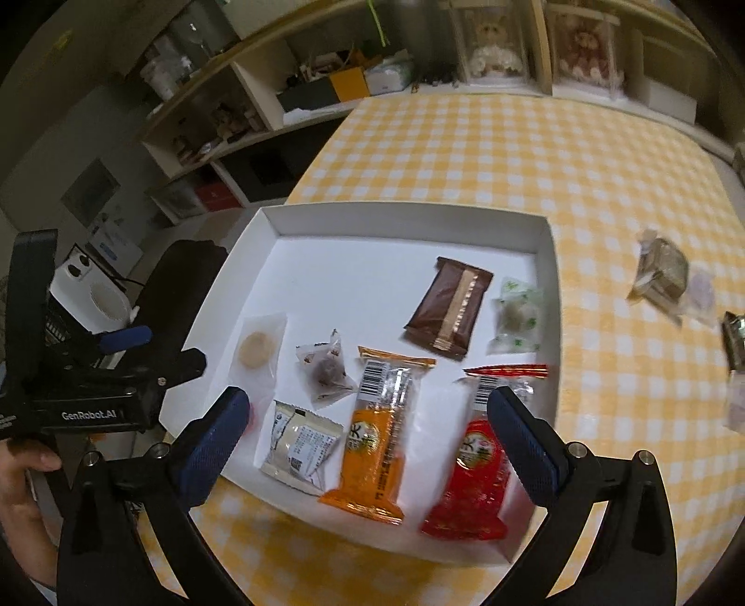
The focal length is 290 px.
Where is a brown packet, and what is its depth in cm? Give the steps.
Location: (450, 308)
Opposite edges: (422, 298), (476, 317)
Size in the image = sqrt((476 - 422)**2 + (317 - 298)**2) = 57 px
True size ~ 4.9 cm
Distance from the camera = focal length * true size / size in the image = 290 * 4.9 / 57 = 24.9 cm
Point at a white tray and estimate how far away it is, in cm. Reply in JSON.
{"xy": [545, 261], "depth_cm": 21.2}
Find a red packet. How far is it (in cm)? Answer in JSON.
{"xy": [475, 476], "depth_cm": 15.1}
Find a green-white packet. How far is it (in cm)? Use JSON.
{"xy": [517, 320], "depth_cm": 20.2}
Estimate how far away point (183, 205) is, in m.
1.16
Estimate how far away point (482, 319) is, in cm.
23.2
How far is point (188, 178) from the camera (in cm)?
100.1
